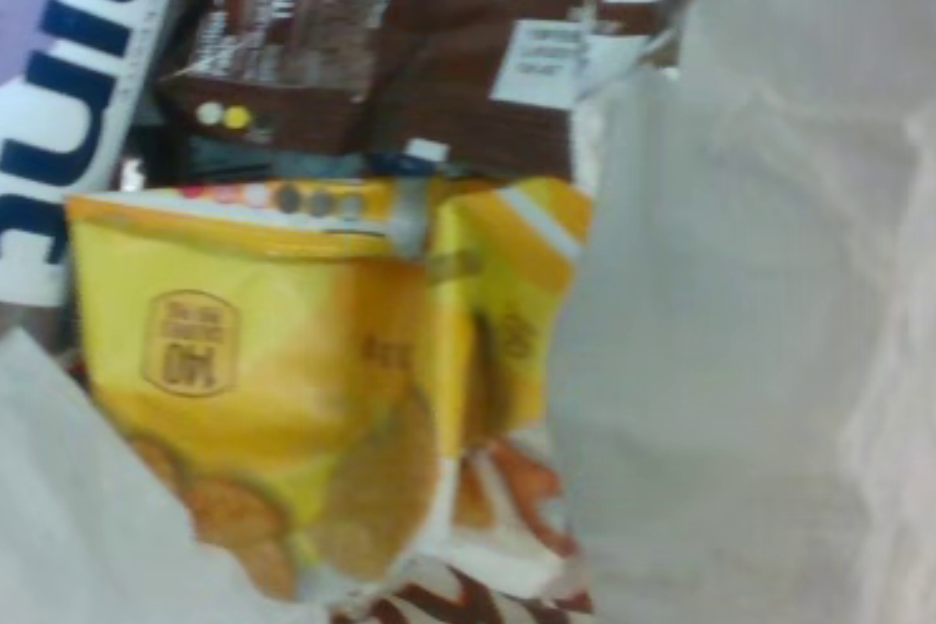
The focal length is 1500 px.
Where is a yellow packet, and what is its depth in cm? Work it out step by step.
Position in the image: (255, 313)
Opposite edges: (262, 185), (267, 590)
Apparent span = sqrt((267 - 262)^2 + (590 - 185)^2) = 405 px
Real span ≈ 7.6 cm
Depth = focal length * real span / apparent span = 1500 * 7.6 / 405 = 28.1 cm
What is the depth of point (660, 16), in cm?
30.1
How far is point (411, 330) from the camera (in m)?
0.28
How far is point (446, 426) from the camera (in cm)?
25.9
